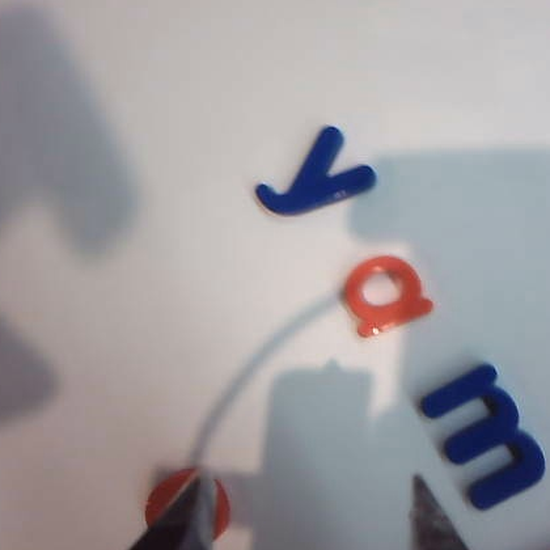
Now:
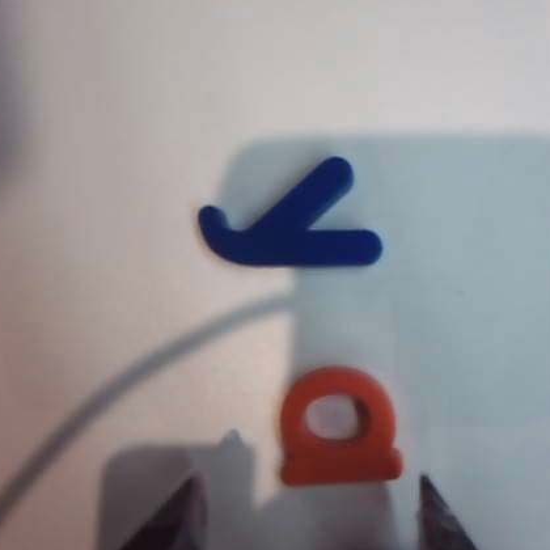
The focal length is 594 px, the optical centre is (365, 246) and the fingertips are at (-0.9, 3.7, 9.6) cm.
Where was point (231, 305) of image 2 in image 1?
[294, 243]
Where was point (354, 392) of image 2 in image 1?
[386, 269]
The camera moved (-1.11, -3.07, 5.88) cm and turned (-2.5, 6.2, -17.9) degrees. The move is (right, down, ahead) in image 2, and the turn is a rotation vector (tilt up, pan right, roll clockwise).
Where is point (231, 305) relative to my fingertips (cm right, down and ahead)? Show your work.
Same point in image 1: (294, 243)
Lens distortion: small
Corrected for the turn = (294, 243) rotated by (2.5, -6.2, 17.9) degrees = (237, 185)
Disparity in y = 185 - 305 = -120 px
Pixels from centre = 185 - 246 = -61 px
Depth = (focal length * move down - pixels from centre * move ahead) / disparity = (594 * (-3.07) - (-61) * 5.88) / (-120) = (-1823.58 - (-358.68)) / (-120) = -1464.9 / (-120) = 12.2 cm
Right of the camera = (x - centre x) * depth / focal length = (231 - 365) * 12.2 / 594 = -2.8 cm
Down from the camera = (y - centre y) * depth / focal length = (305 - 246) * 12.2 / 594 = 1.2 cm
Offset = (right, down, depth) - fingertips = (-2.8, 1.2, 12.2) - (-0.9, 3.7, 9.6) = (-1.9, -2.5, 2.6) cm
Is that point where the fingertips would close? no
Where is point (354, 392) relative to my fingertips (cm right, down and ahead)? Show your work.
Same point in image 1: (386, 269)
Lens distortion: small
Corrected for the turn = (386, 269) rotated by (2.5, -6.2, 17.9) degrees = (319, 239)
Disparity in y = 239 - 392 = -153 px
Pixels from centre = 239 - 246 = -7 px
Depth = (focal length * move down - pixels from centre * move ahead) / disparity = (594 * (-3.07) - (-7) * 5.88) / (-153) = (-1823.58 - (-41.16)) / (-153) = -1782.42 / (-153) = 11.6 cm
Right of the camera = (x - centre x) * depth / focal length = (354 - 365) * 11.6 / 594 = -0.2 cm
Down from the camera = (y - centre y) * depth / focal length = (392 - 246) * 11.6 / 594 = 2.9 cm
Offset = (right, down, depth) - fingertips = (-0.2, 2.9, 11.6) - (-0.9, 3.7, 9.6) = (0.7, -0.8, 2.0) cm
Is that point where the fingertips would close? no
